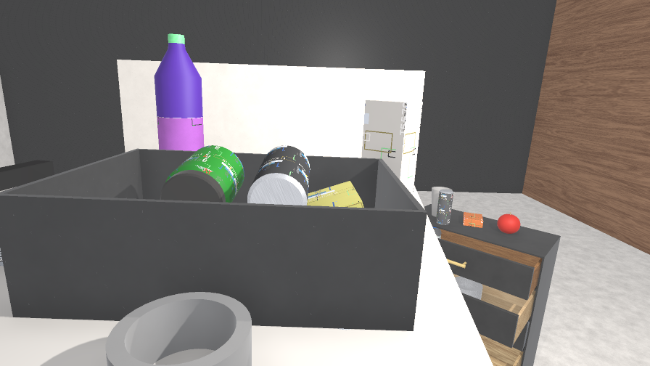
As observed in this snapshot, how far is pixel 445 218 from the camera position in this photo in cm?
144.0

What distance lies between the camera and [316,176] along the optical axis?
57.8 centimetres

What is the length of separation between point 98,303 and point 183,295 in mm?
101

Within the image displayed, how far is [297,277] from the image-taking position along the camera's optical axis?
0.34 meters

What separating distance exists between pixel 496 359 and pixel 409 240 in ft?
4.47

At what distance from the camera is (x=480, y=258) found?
123.4 cm

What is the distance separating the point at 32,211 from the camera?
32.4 centimetres

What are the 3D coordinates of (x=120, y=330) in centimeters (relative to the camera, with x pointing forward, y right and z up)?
(26.5, -14.6, -10.5)

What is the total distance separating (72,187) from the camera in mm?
418

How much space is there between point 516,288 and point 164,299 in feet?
3.82

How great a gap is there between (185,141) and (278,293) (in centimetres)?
48.8

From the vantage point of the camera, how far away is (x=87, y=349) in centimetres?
31.2

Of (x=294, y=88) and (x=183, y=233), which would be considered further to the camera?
(x=294, y=88)

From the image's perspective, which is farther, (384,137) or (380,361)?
(384,137)

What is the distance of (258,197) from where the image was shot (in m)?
0.40

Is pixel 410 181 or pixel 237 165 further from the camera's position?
pixel 410 181

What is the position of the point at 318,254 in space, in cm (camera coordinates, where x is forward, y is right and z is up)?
(33.5, -0.6, -6.5)
